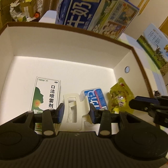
### For the open white box near <66, 42> and point <49, 127>, whose distance to the camera is larger?
The open white box near <66, 42>.

### For the blue packet near <97, 97> and the green spray carton near <46, 93>, whose distance to the camera is larger?
The blue packet.

### For point <140, 123> and point <83, 12>, whose distance to the camera is larger?
Point <83, 12>.

### For point <116, 74> and point <95, 8>, whose distance to the camera is larger?
Point <116, 74>.

### For point <135, 19> and point <89, 86>, whose distance to the camera is larger?
Point <135, 19>.

